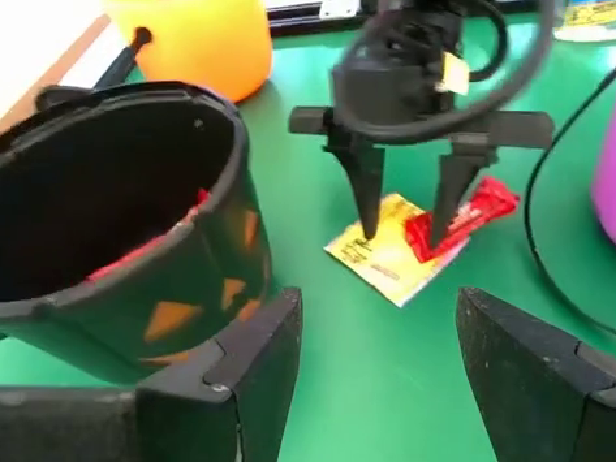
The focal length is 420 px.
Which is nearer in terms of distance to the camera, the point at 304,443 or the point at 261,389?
the point at 261,389

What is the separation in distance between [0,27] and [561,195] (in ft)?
2.995

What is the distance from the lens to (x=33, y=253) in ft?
0.922

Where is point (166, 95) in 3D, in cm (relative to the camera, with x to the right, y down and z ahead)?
(-9.6, -9.2, 28.9)

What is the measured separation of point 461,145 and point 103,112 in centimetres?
24.1

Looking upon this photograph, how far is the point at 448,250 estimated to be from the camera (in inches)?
12.33

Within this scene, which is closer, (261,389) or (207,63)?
(261,389)

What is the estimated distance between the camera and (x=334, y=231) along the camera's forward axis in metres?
0.352

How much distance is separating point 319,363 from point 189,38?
13.15 inches

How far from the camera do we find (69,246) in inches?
11.98

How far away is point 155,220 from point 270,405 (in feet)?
0.980

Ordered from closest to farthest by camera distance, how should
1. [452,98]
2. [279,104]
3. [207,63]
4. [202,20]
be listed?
[452,98], [202,20], [207,63], [279,104]

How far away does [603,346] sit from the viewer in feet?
0.829

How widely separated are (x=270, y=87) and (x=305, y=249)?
26.2 centimetres

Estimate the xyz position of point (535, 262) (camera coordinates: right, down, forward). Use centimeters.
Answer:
(16.7, 2.3, 30.0)

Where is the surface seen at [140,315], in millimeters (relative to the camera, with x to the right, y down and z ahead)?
(-77, 39, 196)

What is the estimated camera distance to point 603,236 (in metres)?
0.304

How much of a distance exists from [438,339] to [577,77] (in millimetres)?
350

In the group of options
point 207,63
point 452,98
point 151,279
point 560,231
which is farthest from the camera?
point 207,63

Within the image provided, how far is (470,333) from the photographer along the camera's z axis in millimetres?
90

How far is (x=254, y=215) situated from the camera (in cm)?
25.1

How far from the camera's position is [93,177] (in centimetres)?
30.8

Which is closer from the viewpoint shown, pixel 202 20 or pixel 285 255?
pixel 285 255
